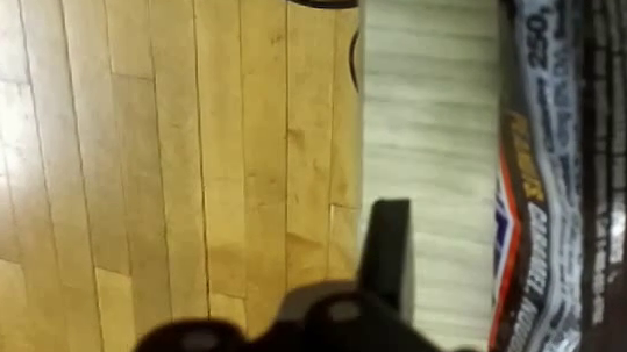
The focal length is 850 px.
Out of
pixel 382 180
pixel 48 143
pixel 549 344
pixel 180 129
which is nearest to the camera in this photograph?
pixel 549 344

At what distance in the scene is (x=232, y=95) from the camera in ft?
3.637

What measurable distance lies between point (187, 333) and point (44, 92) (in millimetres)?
1167

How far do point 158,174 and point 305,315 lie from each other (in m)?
1.119

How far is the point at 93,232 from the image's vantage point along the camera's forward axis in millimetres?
1321

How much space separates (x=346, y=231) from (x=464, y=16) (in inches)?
39.04

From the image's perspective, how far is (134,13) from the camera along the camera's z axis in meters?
1.104

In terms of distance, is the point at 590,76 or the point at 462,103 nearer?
the point at 590,76

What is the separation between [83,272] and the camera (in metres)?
1.365

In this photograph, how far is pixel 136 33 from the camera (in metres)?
1.118

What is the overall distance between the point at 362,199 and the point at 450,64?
0.039 meters

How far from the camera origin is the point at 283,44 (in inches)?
41.07

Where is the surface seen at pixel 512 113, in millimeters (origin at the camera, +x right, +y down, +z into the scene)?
(34, -11, 141)

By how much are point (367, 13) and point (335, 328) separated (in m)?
0.077

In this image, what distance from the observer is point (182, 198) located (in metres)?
1.225

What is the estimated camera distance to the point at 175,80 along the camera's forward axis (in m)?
1.132

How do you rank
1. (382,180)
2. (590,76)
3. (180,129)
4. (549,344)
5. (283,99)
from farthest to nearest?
(180,129), (283,99), (382,180), (549,344), (590,76)

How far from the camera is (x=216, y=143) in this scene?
115.6 centimetres

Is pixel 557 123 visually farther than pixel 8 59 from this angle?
No

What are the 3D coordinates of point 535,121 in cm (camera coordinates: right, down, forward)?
(3.6, -0.9, 13.5)

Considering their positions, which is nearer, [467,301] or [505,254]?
[505,254]

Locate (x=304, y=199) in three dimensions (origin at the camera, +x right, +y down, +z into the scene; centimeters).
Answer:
(-1.0, 3.0, 114.6)

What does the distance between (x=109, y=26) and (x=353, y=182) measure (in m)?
0.365
